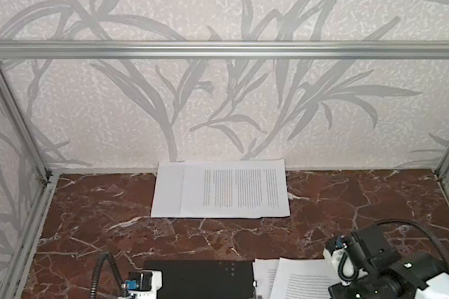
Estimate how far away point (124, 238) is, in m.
1.09
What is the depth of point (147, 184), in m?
1.22
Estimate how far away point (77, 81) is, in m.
1.05
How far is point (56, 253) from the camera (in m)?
1.05
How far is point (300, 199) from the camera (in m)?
1.18
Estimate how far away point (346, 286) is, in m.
0.75
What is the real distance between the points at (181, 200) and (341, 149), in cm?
49.3
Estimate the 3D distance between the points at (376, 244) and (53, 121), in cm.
89.8
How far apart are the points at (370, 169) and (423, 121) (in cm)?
19.6
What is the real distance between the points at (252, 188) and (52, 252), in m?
0.56
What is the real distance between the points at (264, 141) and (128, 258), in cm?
50.7
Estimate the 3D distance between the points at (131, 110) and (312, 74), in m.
0.48
